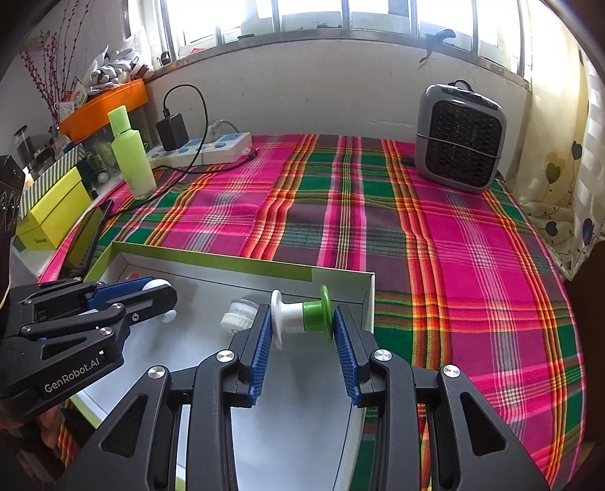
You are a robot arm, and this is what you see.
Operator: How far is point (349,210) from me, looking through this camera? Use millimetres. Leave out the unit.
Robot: 230
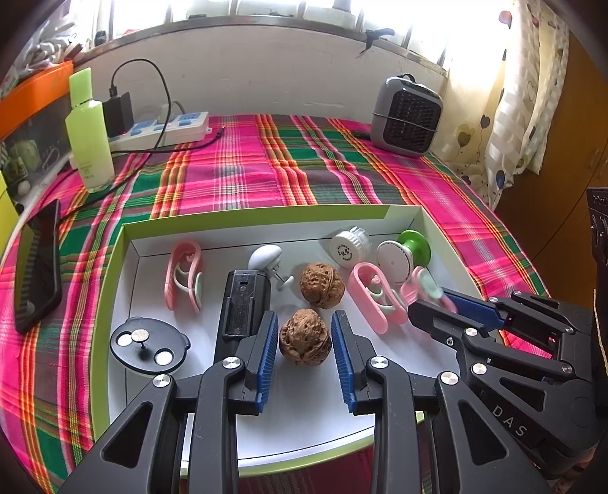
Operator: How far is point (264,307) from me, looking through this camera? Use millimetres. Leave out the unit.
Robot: 126
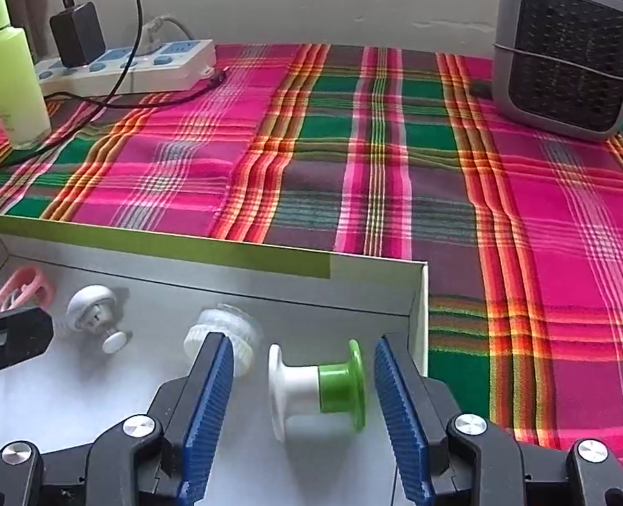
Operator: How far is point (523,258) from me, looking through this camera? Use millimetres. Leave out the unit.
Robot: 203
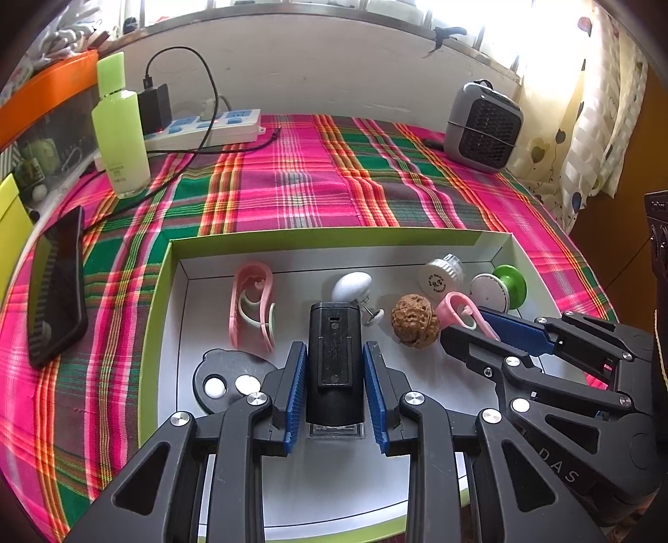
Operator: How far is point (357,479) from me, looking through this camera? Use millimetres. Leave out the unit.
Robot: 95
